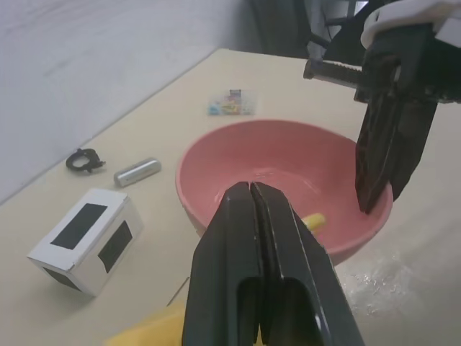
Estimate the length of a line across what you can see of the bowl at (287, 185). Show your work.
True size: about 14.6 cm
Endpoints: (180, 163), (390, 208)
Size in pixels = sqrt((390 - 180)^2 + (208 - 163)^2) = 215 px
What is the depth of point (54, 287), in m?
0.332
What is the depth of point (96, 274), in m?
0.311
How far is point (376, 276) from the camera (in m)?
0.306
